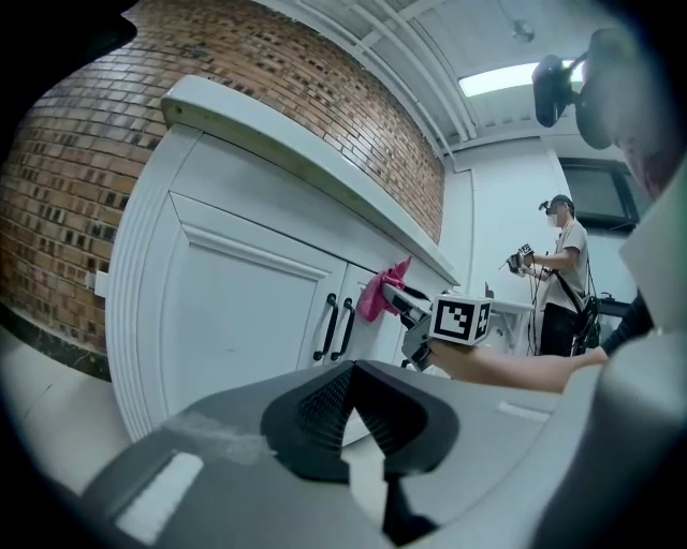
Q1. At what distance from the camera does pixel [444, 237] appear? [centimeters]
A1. 160.4

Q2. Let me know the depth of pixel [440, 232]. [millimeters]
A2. 1645

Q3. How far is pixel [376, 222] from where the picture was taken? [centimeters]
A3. 31.5

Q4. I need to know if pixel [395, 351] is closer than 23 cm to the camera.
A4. No

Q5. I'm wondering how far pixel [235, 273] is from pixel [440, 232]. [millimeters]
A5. 1955

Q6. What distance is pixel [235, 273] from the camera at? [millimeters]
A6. 187

